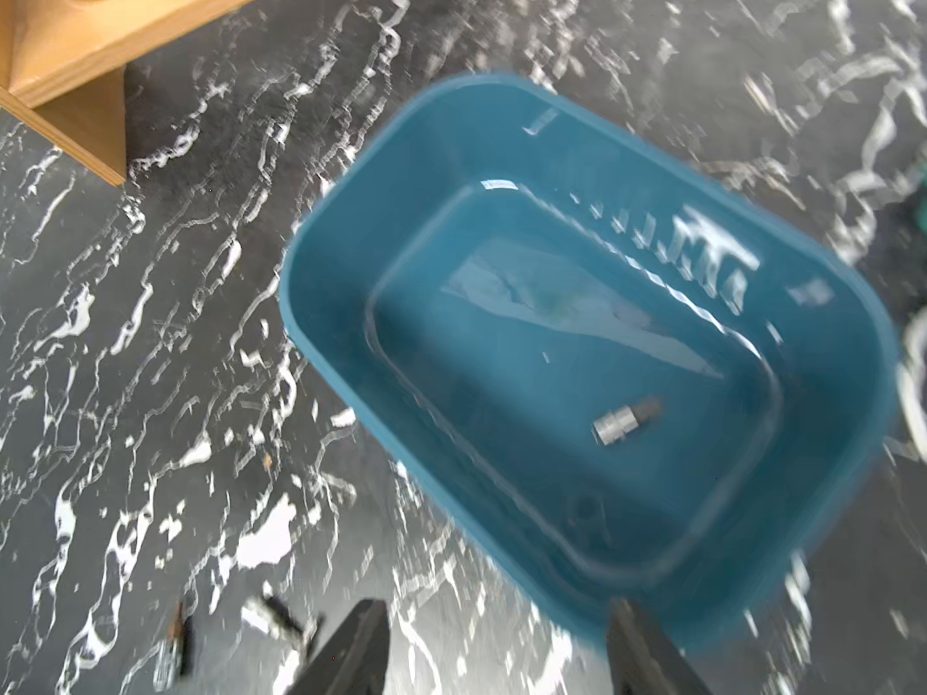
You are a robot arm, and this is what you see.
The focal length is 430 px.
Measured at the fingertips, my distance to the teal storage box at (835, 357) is 16 cm.
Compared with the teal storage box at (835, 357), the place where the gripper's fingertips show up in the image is lower.
